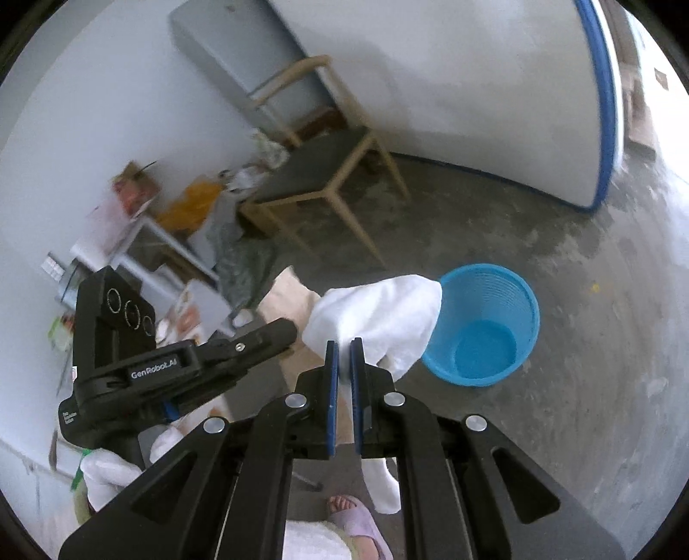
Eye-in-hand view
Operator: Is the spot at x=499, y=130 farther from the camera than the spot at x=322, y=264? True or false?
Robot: false
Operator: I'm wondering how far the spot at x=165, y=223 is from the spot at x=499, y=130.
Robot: 200.9 cm
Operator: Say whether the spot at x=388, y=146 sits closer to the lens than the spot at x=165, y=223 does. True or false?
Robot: true
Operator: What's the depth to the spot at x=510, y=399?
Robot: 49.4 cm
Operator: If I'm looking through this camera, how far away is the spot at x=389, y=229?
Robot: 105.3 cm
